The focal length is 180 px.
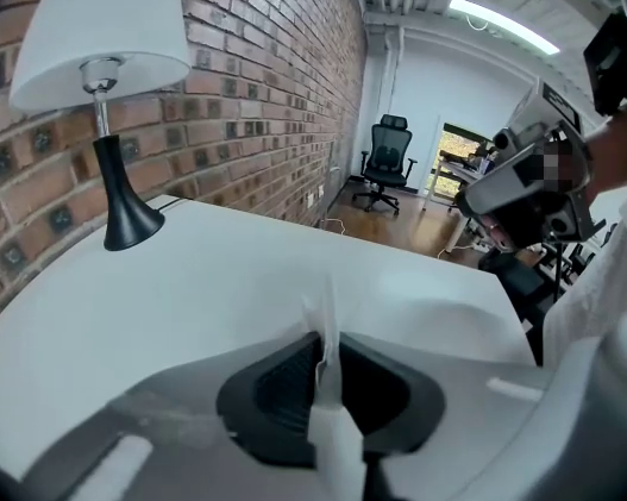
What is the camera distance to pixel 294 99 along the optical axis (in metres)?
0.658

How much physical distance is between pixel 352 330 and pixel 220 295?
0.369 feet

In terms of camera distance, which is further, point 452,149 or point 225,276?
point 452,149

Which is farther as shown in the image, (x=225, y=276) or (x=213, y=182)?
(x=213, y=182)

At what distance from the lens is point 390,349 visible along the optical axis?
128mm

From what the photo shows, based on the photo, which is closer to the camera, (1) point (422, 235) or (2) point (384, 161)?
(1) point (422, 235)

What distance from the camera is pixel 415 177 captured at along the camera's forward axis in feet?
8.409

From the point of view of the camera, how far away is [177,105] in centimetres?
26.0

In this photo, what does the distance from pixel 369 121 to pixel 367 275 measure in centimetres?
303.9

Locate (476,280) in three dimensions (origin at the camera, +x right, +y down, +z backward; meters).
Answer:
(0.207, 0.040, -0.180)

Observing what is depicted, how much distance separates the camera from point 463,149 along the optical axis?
6.935ft

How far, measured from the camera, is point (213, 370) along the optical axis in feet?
0.323

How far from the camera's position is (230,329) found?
0.399 feet

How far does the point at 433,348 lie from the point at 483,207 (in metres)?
0.118

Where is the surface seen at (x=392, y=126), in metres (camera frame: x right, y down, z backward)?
(0.942, -1.495, -1.790)

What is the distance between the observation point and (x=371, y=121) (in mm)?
2311

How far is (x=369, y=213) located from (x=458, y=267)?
186.0cm

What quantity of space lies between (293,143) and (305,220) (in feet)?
1.851

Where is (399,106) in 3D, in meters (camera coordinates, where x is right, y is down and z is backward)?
(1.277, -2.166, -2.084)

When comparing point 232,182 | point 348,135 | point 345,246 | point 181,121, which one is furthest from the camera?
point 348,135

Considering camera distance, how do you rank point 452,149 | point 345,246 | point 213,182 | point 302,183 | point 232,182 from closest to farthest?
point 345,246 → point 213,182 → point 232,182 → point 302,183 → point 452,149

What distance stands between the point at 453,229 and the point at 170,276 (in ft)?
8.395

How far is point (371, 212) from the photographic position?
196.8cm
